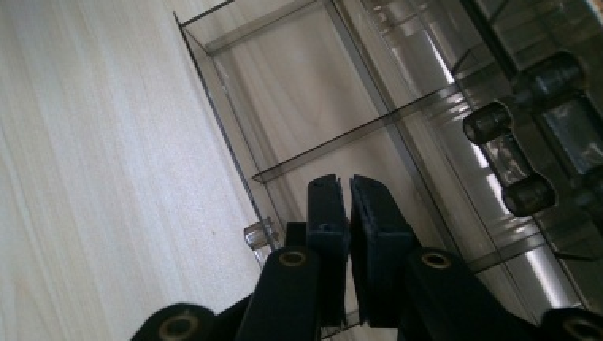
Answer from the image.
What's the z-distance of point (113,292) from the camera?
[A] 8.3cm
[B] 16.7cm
B
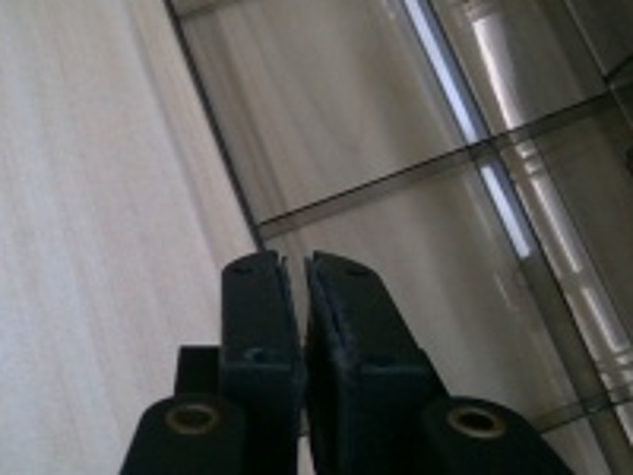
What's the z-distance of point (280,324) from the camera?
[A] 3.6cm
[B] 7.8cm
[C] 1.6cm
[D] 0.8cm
B
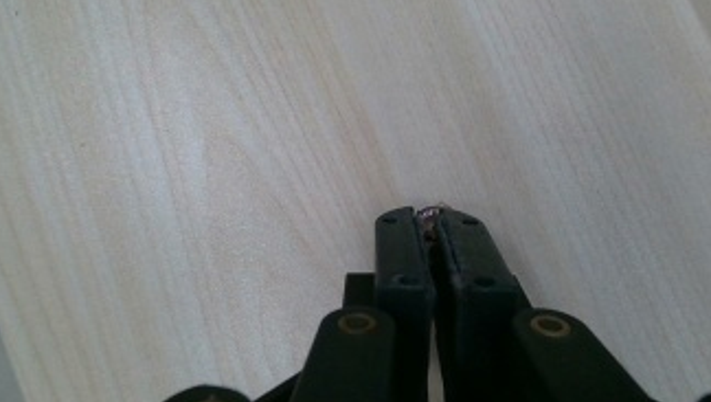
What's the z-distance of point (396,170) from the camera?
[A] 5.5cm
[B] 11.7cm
B
